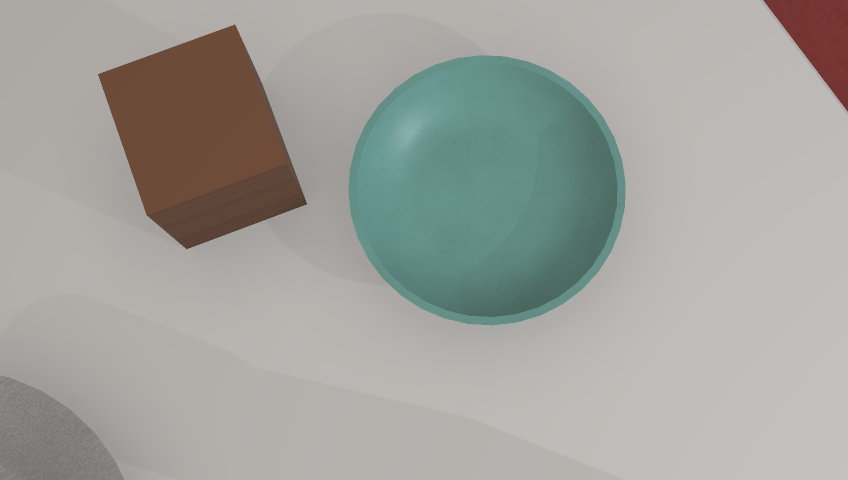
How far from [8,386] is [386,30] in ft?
0.639

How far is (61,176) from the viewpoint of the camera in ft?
1.460

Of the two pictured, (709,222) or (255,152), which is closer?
(255,152)

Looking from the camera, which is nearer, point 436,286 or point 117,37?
point 436,286

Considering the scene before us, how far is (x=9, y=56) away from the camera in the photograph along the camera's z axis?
45.4 centimetres

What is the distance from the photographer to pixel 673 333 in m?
0.432

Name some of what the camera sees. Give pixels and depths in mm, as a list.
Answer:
- block (202,138): 383 mm

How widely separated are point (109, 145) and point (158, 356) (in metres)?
0.085

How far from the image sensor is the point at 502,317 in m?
0.414

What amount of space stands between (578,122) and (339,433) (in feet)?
0.480

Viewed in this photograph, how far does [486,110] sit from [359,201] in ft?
0.205

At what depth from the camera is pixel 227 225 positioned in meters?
0.428

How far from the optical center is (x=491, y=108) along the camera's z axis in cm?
44.2

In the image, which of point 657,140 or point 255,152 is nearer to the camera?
point 255,152

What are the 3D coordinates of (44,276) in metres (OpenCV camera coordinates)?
(-0.144, 0.014, 0.438)

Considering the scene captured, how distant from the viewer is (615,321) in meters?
0.433

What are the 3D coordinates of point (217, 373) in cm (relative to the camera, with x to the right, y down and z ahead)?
(-7.7, 5.0, 43.0)

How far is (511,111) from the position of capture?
44.2 cm
